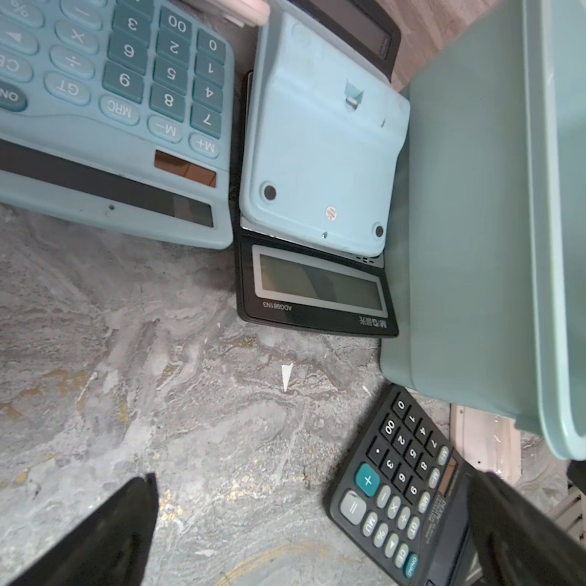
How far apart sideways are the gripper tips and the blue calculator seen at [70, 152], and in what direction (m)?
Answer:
left: 0.108
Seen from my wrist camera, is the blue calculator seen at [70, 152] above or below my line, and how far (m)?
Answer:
up: 0.077
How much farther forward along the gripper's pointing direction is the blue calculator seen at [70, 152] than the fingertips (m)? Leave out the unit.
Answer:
0.097
